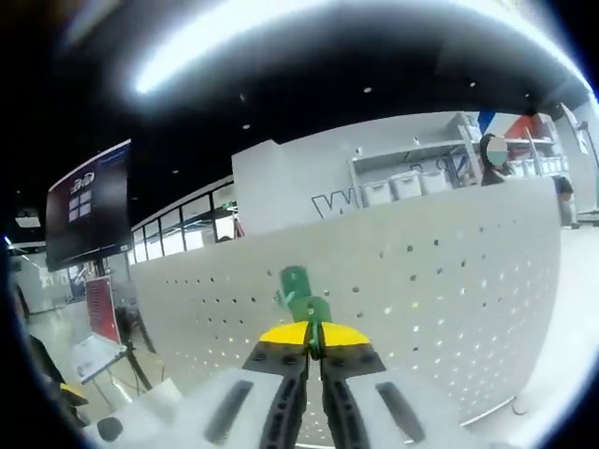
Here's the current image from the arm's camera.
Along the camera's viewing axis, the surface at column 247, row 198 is 2794 millimeters out.
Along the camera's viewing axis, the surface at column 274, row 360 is 63 millimeters out.
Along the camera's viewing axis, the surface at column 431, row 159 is 2288 millimeters out.
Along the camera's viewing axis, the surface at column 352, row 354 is 70 millimeters out.
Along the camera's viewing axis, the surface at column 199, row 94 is 1509 millimeters out.
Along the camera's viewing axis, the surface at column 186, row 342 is 224 millimeters out.
